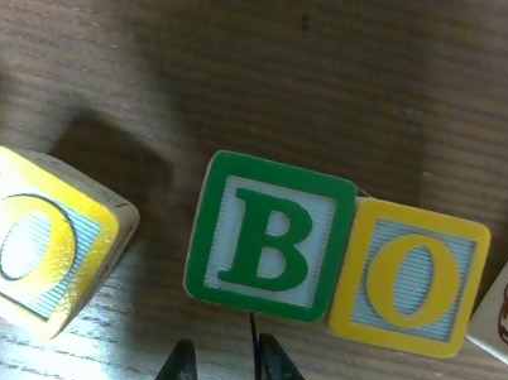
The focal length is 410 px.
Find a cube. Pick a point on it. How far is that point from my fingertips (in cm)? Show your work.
Where the fingertips would meet: at (216, 376), depth ~ 9.5 cm
Cube: at (276, 207), depth ~ 8.2 cm
Ahead = object depth - fingertip depth = 8.2 - 9.5 = -1.3 cm
Right of the fingertips ~ 1.2 cm
Down from the fingertips ~ -3.8 cm
Distance = sqrt(ahead**2 + right**2 + down**2) = sqrt((-1.3)**2 + 1.2**2 + (-3.8)**2) = 4.2 cm
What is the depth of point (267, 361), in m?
0.078
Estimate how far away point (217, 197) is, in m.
0.081
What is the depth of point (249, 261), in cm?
8.2
